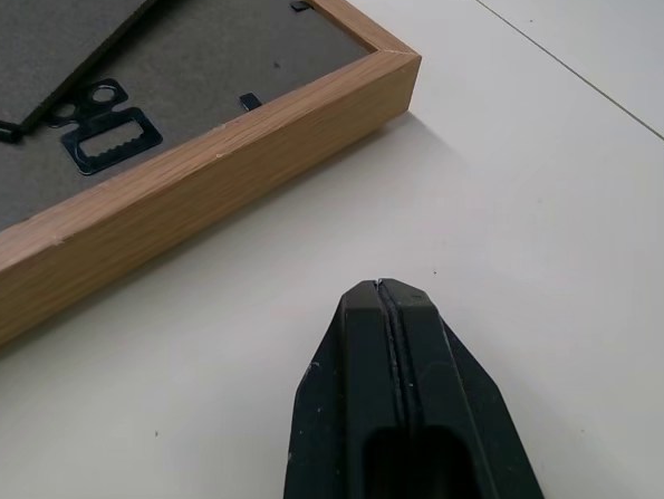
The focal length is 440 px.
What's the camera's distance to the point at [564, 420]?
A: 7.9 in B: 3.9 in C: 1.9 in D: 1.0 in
B
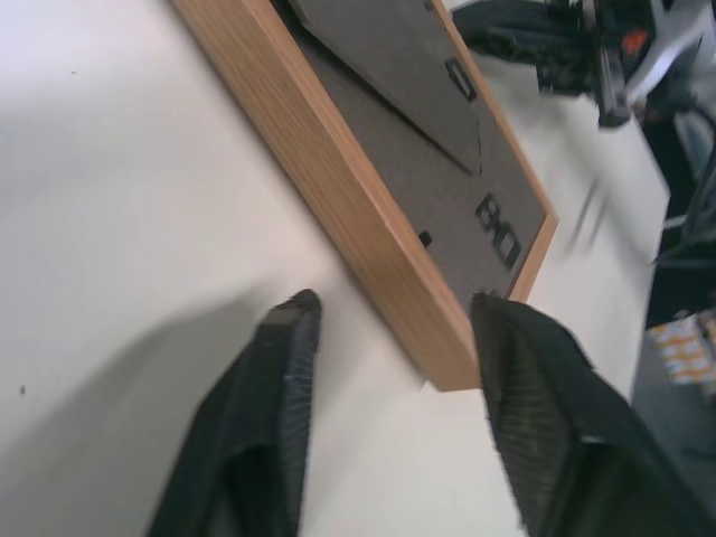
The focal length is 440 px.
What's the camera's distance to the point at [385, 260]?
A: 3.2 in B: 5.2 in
B
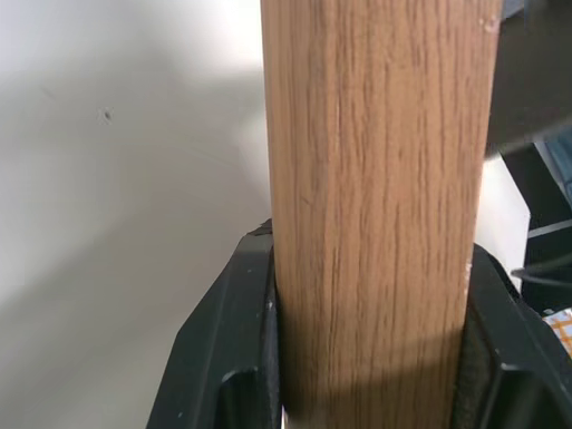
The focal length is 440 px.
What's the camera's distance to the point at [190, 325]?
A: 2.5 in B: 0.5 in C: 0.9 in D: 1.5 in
A
